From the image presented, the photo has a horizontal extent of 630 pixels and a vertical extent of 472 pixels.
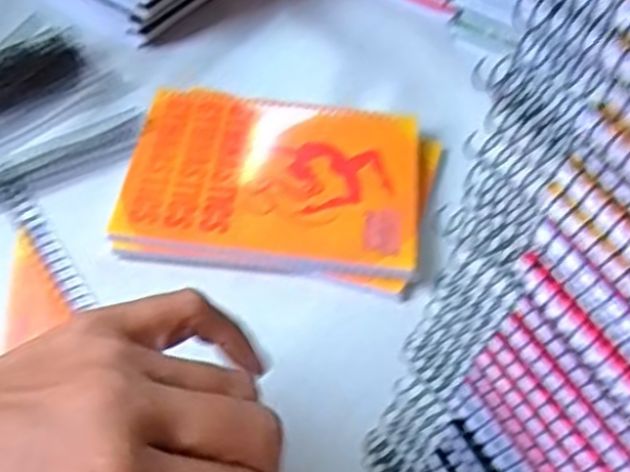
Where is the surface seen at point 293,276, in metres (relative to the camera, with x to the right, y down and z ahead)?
(-0.015, 0.026, 0.506)

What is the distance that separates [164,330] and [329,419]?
22.0 cm

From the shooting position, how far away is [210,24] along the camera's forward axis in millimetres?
696

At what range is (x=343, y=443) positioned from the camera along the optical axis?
43.7cm

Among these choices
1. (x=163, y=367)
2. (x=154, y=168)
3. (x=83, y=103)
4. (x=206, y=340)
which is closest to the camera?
(x=163, y=367)

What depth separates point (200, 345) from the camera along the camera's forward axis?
25.3cm

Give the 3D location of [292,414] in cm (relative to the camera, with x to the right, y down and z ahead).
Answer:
(-1.4, 10.0, 44.9)

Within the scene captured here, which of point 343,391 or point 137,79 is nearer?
point 343,391

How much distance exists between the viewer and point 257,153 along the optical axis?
0.553m

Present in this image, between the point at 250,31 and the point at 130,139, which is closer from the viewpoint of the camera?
the point at 130,139

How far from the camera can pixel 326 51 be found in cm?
67.8

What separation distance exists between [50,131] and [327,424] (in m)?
0.307

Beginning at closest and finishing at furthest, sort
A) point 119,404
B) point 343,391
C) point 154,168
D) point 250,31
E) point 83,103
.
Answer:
1. point 119,404
2. point 343,391
3. point 154,168
4. point 83,103
5. point 250,31

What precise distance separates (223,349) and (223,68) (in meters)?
0.429

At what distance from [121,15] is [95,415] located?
1.644 feet

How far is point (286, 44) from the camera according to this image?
67.3cm

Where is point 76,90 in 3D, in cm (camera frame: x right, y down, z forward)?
(-19.0, -11.6, 61.0)

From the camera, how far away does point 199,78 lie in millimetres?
630

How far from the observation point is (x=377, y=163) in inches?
22.02

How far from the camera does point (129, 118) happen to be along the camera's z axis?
0.598m

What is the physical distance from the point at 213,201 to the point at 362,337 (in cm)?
13.7

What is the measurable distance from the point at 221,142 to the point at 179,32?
171 mm

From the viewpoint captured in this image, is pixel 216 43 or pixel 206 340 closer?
pixel 206 340
